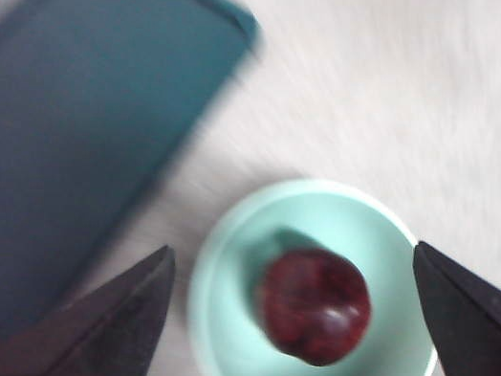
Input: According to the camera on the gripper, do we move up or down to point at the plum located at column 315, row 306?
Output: down
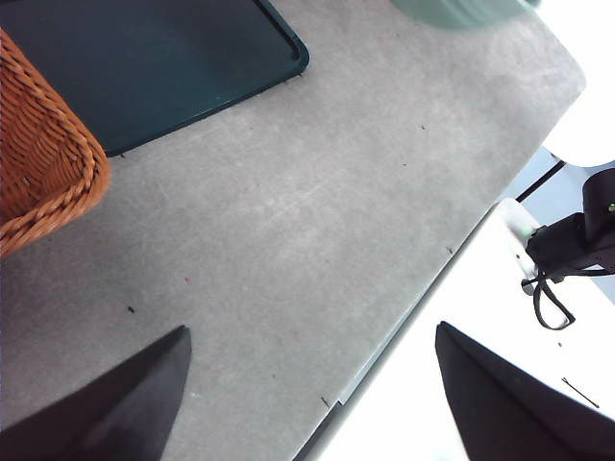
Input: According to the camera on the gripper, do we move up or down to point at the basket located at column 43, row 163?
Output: up
